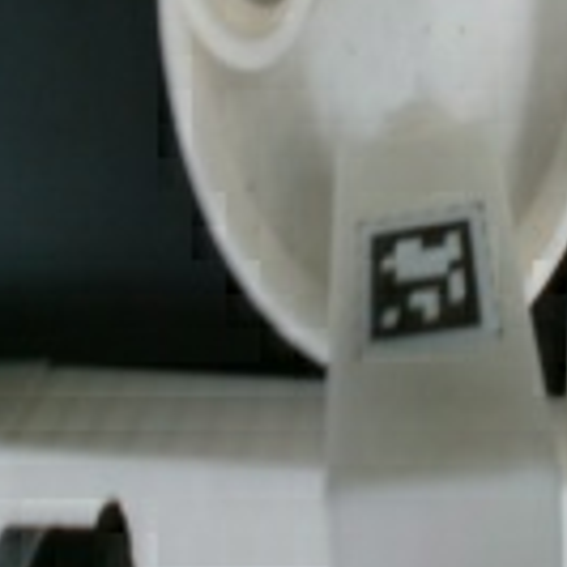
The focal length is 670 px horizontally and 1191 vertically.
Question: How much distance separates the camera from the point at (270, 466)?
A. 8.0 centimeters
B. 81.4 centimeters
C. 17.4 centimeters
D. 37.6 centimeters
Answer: C. 17.4 centimeters

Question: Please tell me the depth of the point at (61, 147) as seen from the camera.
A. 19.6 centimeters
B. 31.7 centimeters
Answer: A. 19.6 centimeters

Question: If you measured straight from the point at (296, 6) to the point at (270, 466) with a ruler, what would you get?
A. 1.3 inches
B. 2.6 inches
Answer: B. 2.6 inches

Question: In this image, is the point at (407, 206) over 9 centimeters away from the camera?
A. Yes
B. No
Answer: A. Yes

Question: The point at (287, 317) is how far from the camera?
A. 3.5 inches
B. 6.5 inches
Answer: B. 6.5 inches

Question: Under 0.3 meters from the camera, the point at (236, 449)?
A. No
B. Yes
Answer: B. Yes

